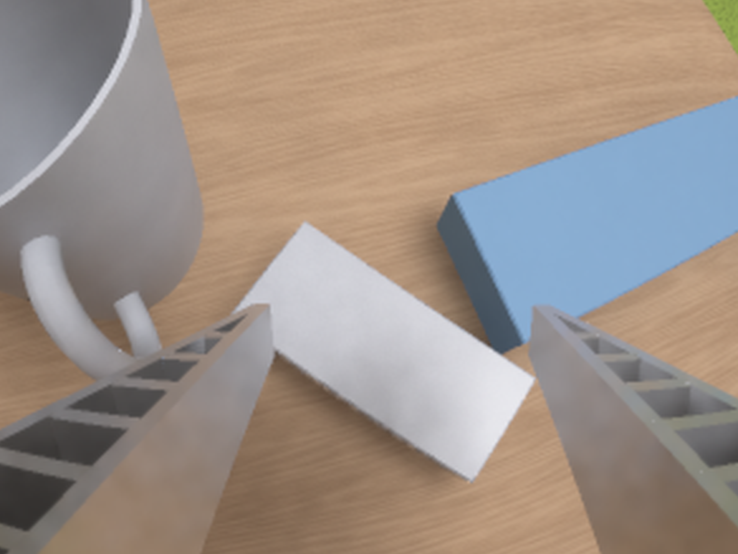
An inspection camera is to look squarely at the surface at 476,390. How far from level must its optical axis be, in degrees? 90
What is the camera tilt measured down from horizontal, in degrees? 74
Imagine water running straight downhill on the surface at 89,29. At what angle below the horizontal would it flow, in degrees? 86
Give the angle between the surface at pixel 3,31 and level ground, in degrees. 86
